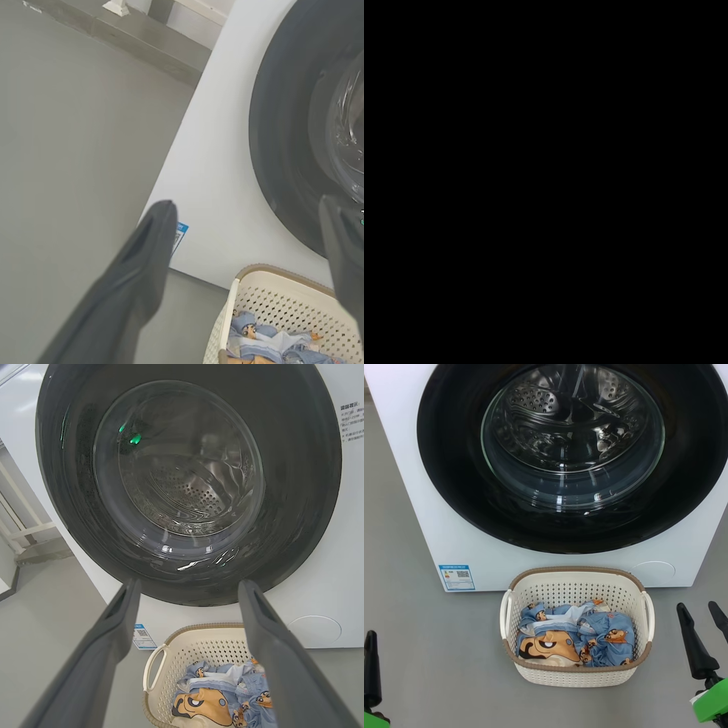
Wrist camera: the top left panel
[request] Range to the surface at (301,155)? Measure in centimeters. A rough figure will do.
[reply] ~46 cm
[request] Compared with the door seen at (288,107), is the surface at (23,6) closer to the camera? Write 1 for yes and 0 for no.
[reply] 0
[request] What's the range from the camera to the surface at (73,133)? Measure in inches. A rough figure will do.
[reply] ~34 in
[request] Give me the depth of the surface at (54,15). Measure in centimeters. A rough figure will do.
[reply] ~120 cm
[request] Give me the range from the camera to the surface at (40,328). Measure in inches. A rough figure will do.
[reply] ~22 in
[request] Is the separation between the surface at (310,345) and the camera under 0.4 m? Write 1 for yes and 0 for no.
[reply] 0
